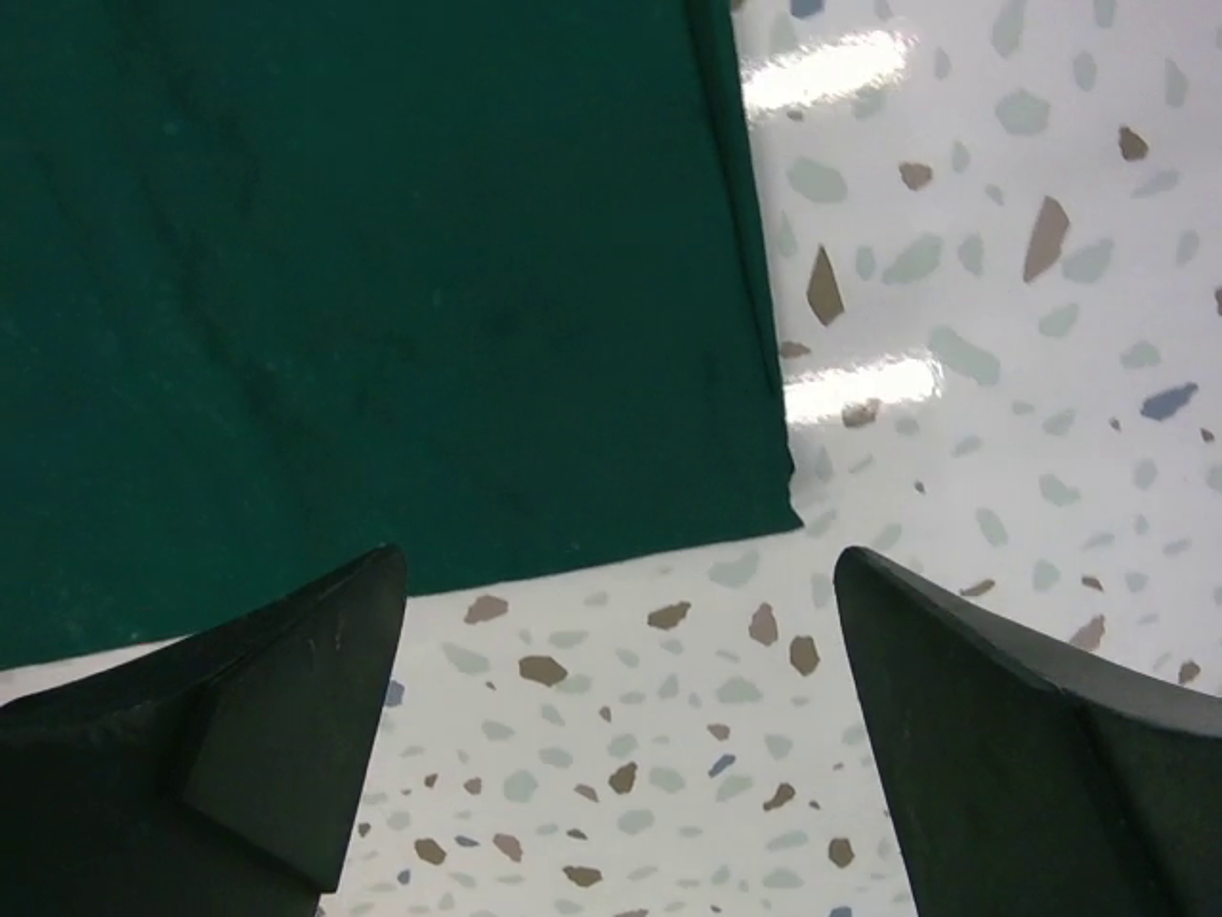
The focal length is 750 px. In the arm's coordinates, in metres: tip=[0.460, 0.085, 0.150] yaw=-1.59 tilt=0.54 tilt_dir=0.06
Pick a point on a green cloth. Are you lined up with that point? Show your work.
Green cloth: at (367, 272)
Spot straight below the gripper: (641, 398)
Error right in the picture ≈ -0.095 m
Error up in the picture ≈ 0.044 m
Picture right, in the arm's axes = (cos(yaw), sin(yaw)) = (cos(-1.59), sin(-1.59)) = (-0.019, -1.000)
Picture up, in the arm's axes = (-sin(yaw), cos(yaw)) = (1.000, -0.019)
Move = error right * picture right + error up * picture up = -0.095 * (-0.019, -1.000) + 0.044 * (1.000, -0.019) = (0.046, 0.094) m
Target = tip + move = (0.460, 0.085) + (0.046, 0.094) = (0.506, 0.179) m
Distance to move = sqrt(0.046^2 + 0.094^2) = 0.105 m
Lined up (within 0.02 m)? 0.105 >= 0.02, so no
